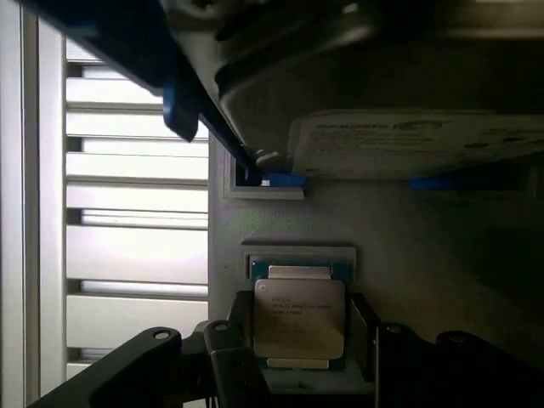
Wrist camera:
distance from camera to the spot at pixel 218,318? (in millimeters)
It's about 175 mm away.
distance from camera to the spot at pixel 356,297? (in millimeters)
It's about 142 mm away.
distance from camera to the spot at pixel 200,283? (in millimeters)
It's about 182 mm away.
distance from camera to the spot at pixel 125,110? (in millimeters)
It's about 179 mm away.
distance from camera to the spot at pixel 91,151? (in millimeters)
It's about 183 mm away.
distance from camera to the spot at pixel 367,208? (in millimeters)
It's about 171 mm away.
